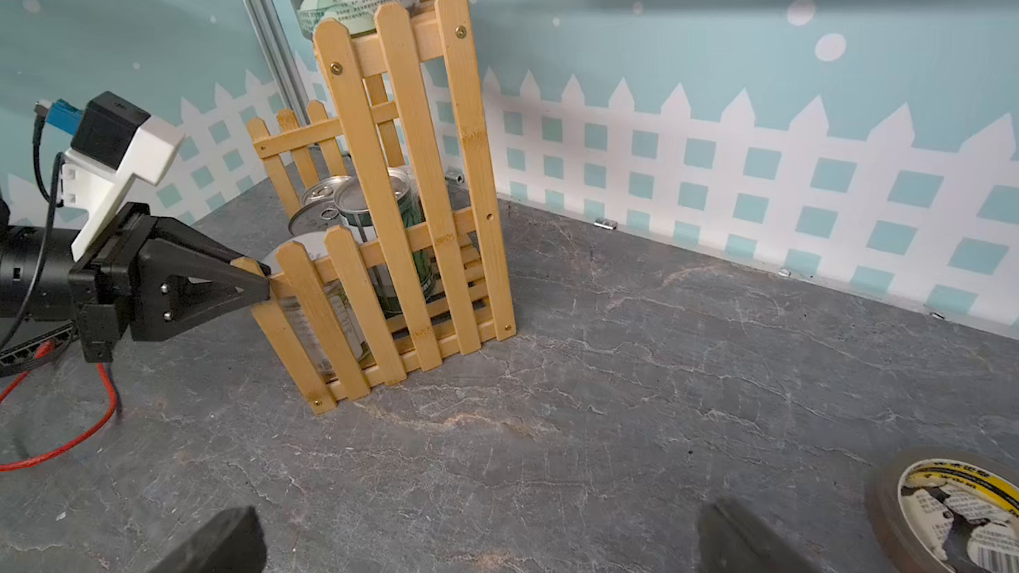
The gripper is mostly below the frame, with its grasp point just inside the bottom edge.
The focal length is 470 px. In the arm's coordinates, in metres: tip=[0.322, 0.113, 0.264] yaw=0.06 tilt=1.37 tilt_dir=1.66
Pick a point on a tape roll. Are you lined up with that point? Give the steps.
Tape roll: pixel (981, 543)
Spot straight below the gripper: below the picture
Error right in the picture ≈ 0.277 m
Error up in the picture ≈ 0.089 m
Picture right, in the arm's axes = (cos(yaw), sin(yaw)) = (cos(0.06), sin(0.06)) = (0.998, 0.060)
Picture up, in the arm's axes = (-sin(yaw), cos(yaw)) = (-0.060, 0.998)
Move = error right * picture right + error up * picture up = 0.277 * (0.998, 0.060) + 0.089 * (-0.060, 0.998) = (0.271, 0.105) m
New position = tip + move = (0.322, 0.113) + (0.271, 0.105) = (0.593, 0.218) m
Distance to move = sqrt(0.271^2 + 0.105^2) = 0.291 m
Lined up (within 0.02 m)? 0.291 >= 0.02, so no
